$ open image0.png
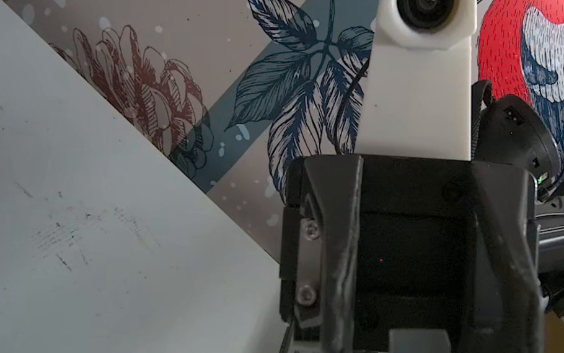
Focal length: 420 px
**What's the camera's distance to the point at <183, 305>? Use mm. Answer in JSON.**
{"value_mm": 541}

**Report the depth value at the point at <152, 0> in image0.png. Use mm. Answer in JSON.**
{"value_mm": 688}

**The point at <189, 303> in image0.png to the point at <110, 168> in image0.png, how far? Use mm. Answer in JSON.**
{"value_mm": 196}

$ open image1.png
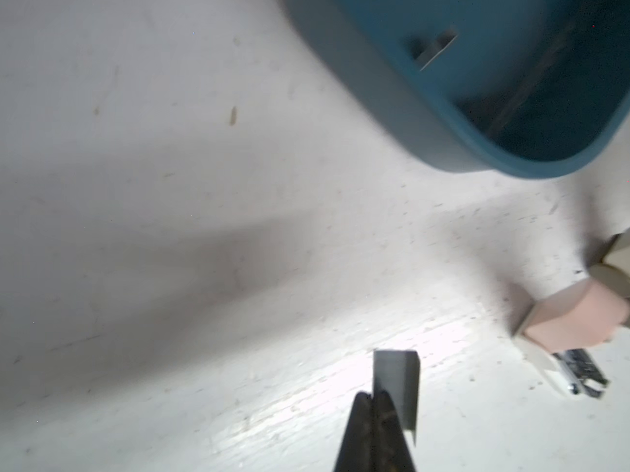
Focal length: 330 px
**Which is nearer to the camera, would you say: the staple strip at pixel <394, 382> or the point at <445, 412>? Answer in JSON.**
{"value": "staple strip at pixel <394, 382>"}

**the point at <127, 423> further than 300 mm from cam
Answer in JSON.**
{"value": false}

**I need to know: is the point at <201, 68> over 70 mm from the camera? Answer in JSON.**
{"value": true}

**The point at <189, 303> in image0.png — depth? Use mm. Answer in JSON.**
{"value_mm": 550}

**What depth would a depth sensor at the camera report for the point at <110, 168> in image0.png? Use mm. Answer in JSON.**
{"value_mm": 611}

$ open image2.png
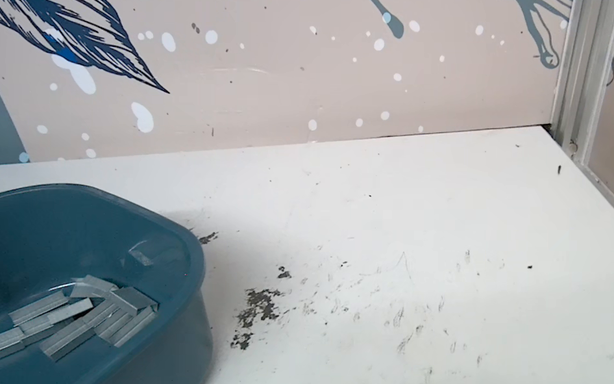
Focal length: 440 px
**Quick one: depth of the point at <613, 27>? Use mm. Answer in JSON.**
{"value_mm": 384}

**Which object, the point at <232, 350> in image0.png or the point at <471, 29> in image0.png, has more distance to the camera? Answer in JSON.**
{"value": "point at <232, 350> in image0.png"}

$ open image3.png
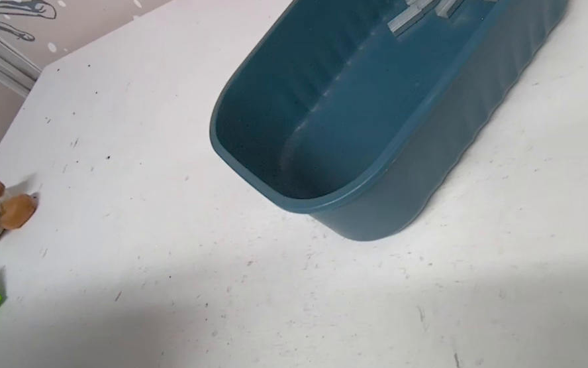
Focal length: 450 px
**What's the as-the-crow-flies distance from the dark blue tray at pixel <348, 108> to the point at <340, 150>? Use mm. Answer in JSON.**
{"value_mm": 37}

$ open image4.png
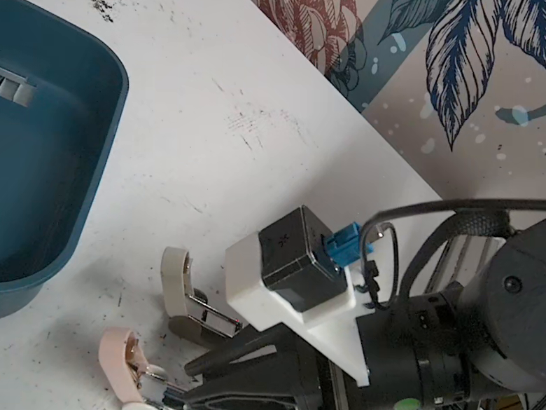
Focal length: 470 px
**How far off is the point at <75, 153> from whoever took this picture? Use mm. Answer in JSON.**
{"value_mm": 397}

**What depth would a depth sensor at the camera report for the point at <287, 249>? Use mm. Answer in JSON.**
{"value_mm": 199}

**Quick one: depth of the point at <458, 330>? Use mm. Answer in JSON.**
{"value_mm": 248}

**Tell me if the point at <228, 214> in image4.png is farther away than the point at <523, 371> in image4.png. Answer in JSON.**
{"value": true}

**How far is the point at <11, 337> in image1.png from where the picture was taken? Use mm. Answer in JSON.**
{"value_mm": 145}

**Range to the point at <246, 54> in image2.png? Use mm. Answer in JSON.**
{"value_mm": 470}

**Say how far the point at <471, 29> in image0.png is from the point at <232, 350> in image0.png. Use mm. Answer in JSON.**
{"value_mm": 491}

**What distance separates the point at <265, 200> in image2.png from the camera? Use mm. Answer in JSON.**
{"value_mm": 389}

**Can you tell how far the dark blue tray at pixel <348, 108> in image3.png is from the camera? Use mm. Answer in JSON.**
{"value_mm": 341}

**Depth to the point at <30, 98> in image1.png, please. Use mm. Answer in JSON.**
{"value_mm": 143}

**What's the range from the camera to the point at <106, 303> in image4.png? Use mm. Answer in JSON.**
{"value_mm": 342}

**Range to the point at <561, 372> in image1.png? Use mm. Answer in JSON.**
{"value_mm": 169}

